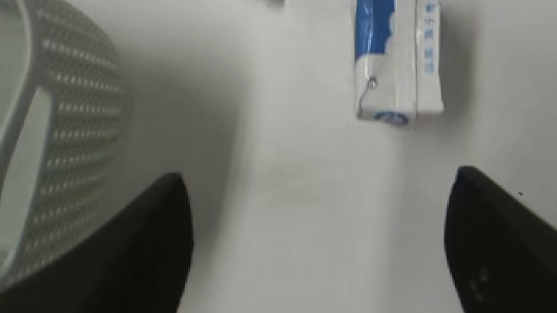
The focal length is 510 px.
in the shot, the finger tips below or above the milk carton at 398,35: below
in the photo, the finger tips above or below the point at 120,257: above
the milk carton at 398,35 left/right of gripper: right
